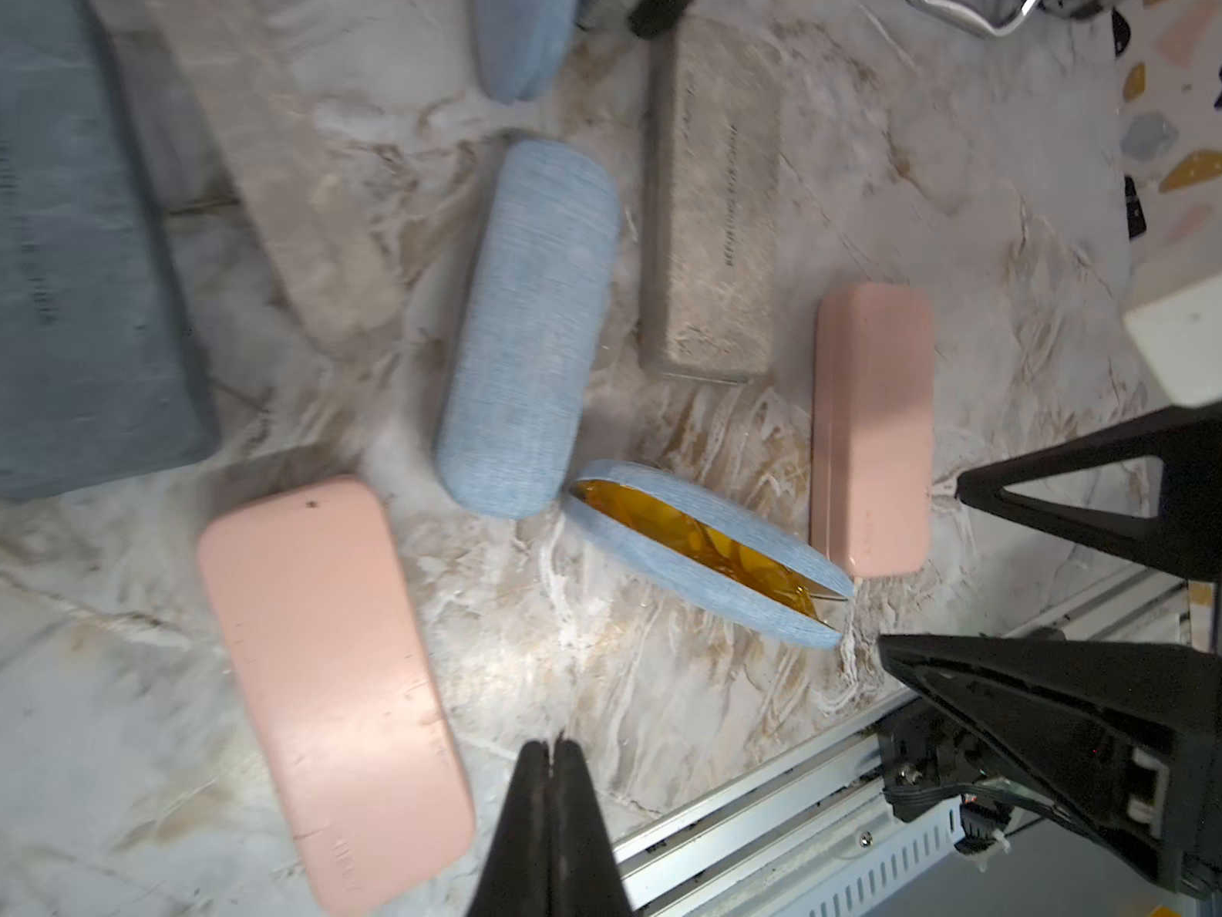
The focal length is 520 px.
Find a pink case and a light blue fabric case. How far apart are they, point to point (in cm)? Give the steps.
Pink case: pixel (299, 564), depth ~ 19.5 cm
Light blue fabric case: pixel (541, 282), depth ~ 21.9 cm
Offset in the image plane ~ 14.0 cm
Depth offset = 21.9 - 19.5 = 2.4 cm
Total distance = sqrt(offset in the image plane**2 + depth offset**2) = sqrt(14.0**2 + 2.4**2) = 14.2 cm
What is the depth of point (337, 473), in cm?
22.6
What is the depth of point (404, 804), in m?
0.21
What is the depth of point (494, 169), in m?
0.25
